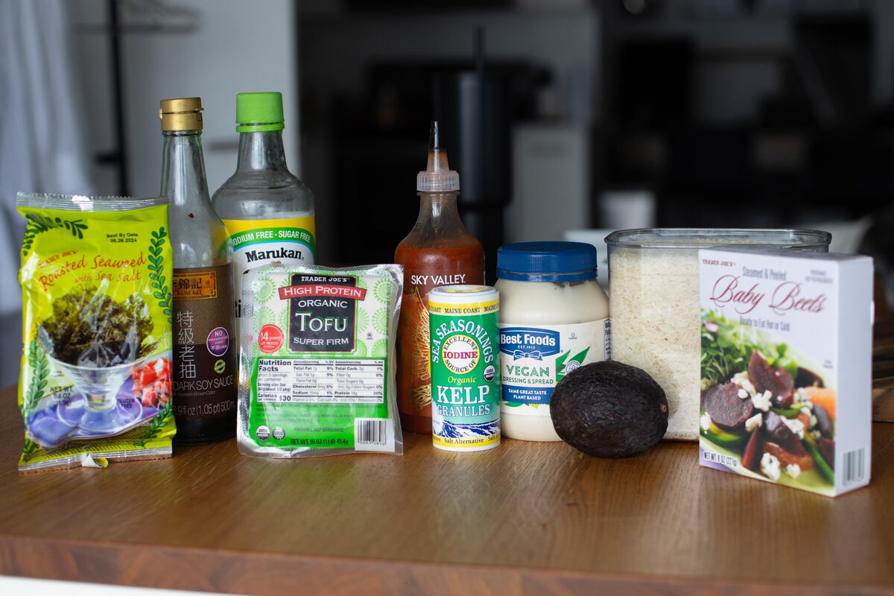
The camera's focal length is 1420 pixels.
Determine the distance from the point at (190, 271) to the clear rice container at (675, 303). Round it. Answer in a sentence.
=> From the point at (190, 271) to the clear rice container at (675, 303) it is 35 cm.
does the camera sit more than 53 cm from the glass bottle at (198, 282)
Answer yes or no.
=> yes
is the point at (190, 271) further away than 40 cm from cam
Answer yes or no.
=> yes
Find the distance between the box of baby beets at (787, 367) and the sriracha sauce bottle at (426, 273). Round it. Answer in a sentence.
=> Going straight from the box of baby beets at (787, 367) to the sriracha sauce bottle at (426, 273) covers 27 cm.
Would you say the green bag at (94, 330) lies more than 70 cm from where the camera is? Answer yes or no.
=> yes
From where this photo was taken, how far away is the clear rice container at (675, 303)? Round it. Answer in a sentence.
=> The clear rice container at (675, 303) is at a depth of 100 cm.
Distance between the green bag at (94, 330) and the point at (210, 364) please
Round it. Answer in a sentence.
=> Measured point to point, the green bag at (94, 330) and the point at (210, 364) are 9 cm apart.
